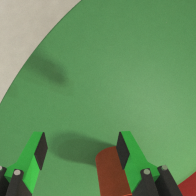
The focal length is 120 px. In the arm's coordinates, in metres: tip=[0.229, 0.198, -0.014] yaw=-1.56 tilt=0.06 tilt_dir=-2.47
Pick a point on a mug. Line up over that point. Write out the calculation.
Mug: at (112, 176)
Spot straight below the gripper: (79, 104)
Error right in the image ≈ 0.048 m
Error up in the image ≈ -0.099 m
Image right, in the arm's axes = (cos(yaw), sin(yaw)) = (cos(-1.56), sin(-1.56)) = (0.011, -1.000)
Image up, in the arm's axes = (-sin(yaw), cos(yaw)) = (1.000, 0.011)
Move = error right · image right + error up · image up = 0.048 · (0.011, -1.000) + (-0.099) · (1.000, 0.011) = (-0.098, -0.049) m
Goal = tip + move = (0.229, 0.198) + (-0.098, -0.049) = (0.131, 0.149) m
Length of the move = √((-0.098)² + (-0.049)²) = 0.110 m
Lined up to begin with (within 0.02 m)? 0.110 ≥ 0.02, so no
